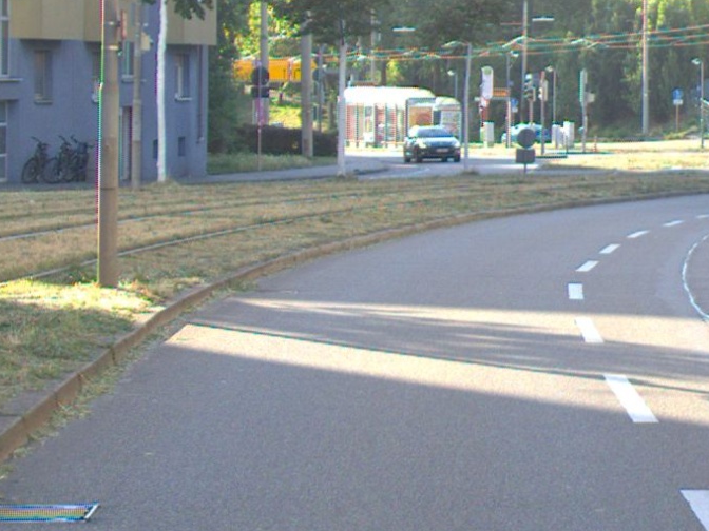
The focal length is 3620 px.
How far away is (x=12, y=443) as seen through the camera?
14556 millimetres

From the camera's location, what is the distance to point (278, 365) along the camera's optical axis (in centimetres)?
1991

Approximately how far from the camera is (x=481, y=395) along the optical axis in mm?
18233

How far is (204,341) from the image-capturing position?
850 inches

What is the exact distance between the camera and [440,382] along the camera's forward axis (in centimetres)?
1883

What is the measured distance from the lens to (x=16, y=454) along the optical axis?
14.0 metres

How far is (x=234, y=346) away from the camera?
70.6 ft

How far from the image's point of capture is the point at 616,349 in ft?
71.1

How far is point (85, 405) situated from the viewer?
55.5ft

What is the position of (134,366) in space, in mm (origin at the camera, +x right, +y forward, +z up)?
(-1163, 19198, -531)
